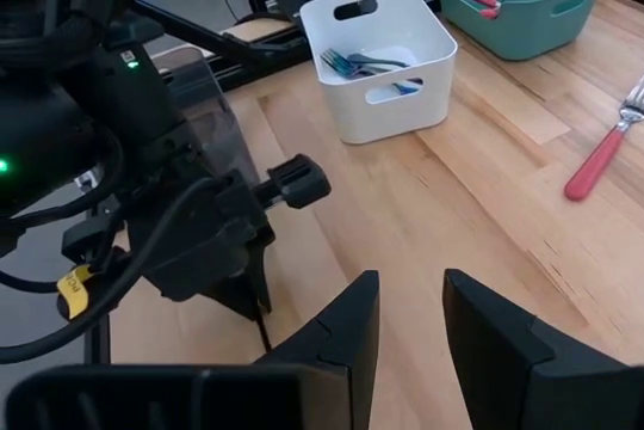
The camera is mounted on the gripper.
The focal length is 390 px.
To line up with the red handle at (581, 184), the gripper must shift right.
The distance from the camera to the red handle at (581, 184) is 344 mm.
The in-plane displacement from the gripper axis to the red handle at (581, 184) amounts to 170 mm to the right and 38 mm down.
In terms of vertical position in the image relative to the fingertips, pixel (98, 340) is further down.
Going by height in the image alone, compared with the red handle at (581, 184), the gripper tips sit lower.
